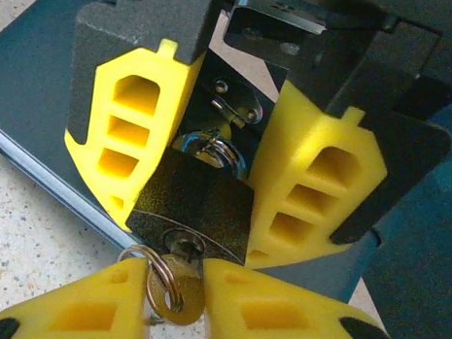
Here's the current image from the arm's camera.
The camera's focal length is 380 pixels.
Prompt: Would the gripper's straight-line trajectory pass more than 0.04 m from the small dark padlock?
(A) No
(B) Yes
Response: (A)

Prompt: the move from the small dark padlock near <194, 196> to the brassy key near <177, 293> in camera left/right, up/down, forward/back?
(A) 0.00 m to the left, then 0.02 m up, then 0.01 m back
(B) 0.00 m to the left, then 0.02 m down, then 0.01 m back
Response: (B)

